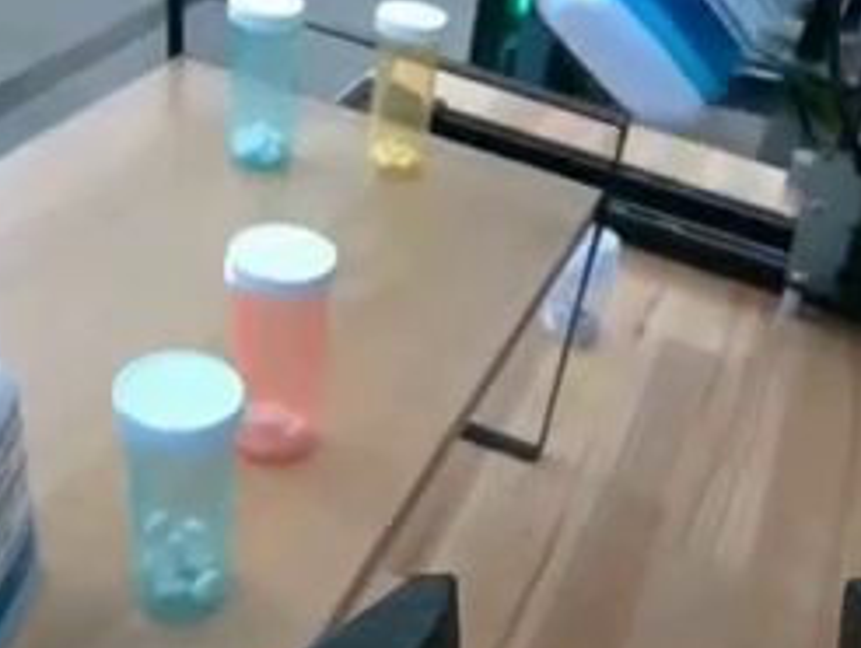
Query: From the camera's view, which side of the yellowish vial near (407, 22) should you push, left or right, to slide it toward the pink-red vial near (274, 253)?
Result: Right.
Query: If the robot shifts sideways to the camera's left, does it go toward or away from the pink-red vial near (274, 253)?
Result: Toward.
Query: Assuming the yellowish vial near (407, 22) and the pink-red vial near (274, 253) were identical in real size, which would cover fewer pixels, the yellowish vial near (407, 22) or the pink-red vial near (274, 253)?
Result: The yellowish vial.
